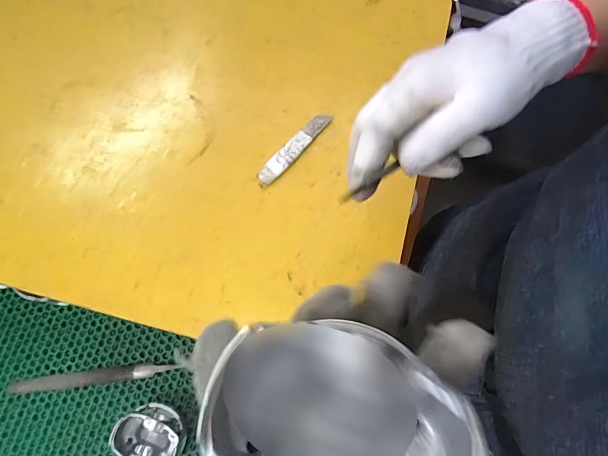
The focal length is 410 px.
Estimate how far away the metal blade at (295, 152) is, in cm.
47.6
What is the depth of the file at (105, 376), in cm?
56.1
